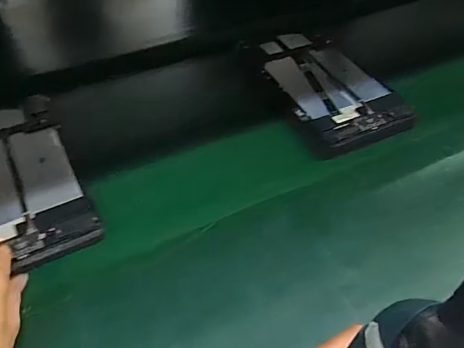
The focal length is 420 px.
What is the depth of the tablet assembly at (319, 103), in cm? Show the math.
Edge pixels: (243, 44), (414, 122)
Physical size ~ 26.4 cm
Size in pixels = sqrt((414 - 243)**2 + (122 - 44)**2) = 188 px
Distance = focal length * physical size / size in pixels = 420 * 26.4 / 188 = 59.0 cm
